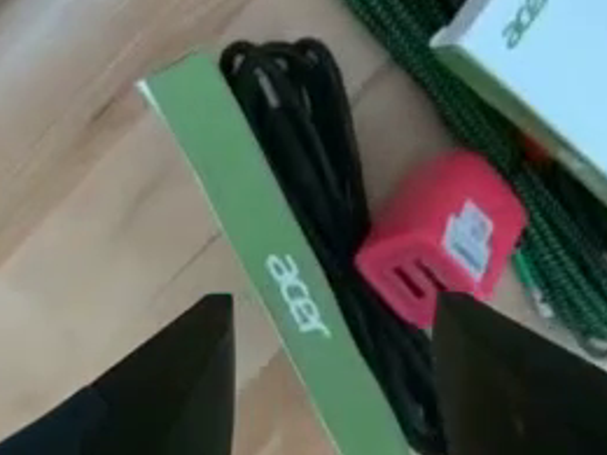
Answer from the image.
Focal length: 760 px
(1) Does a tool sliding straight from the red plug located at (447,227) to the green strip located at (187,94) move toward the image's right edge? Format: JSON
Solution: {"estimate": "no"}
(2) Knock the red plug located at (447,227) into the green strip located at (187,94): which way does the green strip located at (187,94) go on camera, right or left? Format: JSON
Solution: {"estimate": "left"}
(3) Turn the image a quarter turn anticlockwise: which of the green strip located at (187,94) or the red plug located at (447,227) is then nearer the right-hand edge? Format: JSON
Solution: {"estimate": "the red plug"}
